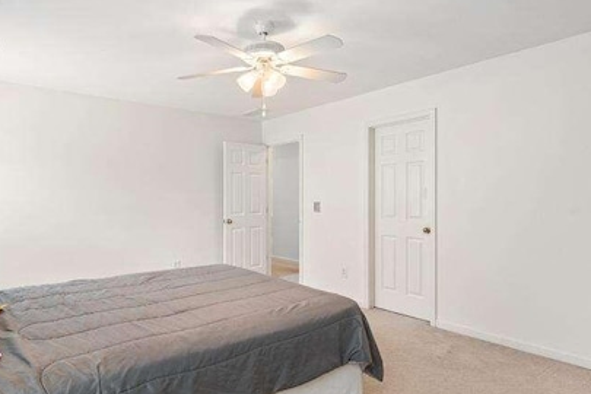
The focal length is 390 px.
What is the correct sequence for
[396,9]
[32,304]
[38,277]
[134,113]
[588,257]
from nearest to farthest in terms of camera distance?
[32,304]
[396,9]
[588,257]
[38,277]
[134,113]

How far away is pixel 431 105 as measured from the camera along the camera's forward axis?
3918mm

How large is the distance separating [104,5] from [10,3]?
1.80ft

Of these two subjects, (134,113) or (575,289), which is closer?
(575,289)

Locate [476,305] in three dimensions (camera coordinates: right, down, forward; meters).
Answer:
(1.55, 0.96, 3.60)

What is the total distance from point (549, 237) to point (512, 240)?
25 cm

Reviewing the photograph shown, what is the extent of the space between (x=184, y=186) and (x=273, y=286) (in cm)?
283

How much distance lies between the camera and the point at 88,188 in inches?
160

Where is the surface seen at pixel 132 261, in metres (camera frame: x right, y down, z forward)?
(-1.93, 0.76, 4.37)

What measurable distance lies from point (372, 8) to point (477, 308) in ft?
8.67

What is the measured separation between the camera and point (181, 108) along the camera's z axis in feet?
15.8

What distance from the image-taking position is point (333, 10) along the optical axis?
2.50 m

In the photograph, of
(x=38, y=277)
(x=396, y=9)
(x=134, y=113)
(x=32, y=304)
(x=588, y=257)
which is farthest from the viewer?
(x=134, y=113)

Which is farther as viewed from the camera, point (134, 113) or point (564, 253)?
point (134, 113)

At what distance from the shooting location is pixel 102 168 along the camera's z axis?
4157 mm

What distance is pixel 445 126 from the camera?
3.82 meters

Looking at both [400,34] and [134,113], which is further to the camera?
[134,113]

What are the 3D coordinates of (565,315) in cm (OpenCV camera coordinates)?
(198, 89, 315)

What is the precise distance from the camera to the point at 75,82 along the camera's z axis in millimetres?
3638

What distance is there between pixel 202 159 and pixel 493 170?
3277mm

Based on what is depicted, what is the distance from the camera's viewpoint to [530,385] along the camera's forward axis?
2.74 metres

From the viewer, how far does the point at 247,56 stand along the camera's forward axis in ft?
8.12

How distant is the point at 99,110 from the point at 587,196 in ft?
14.7
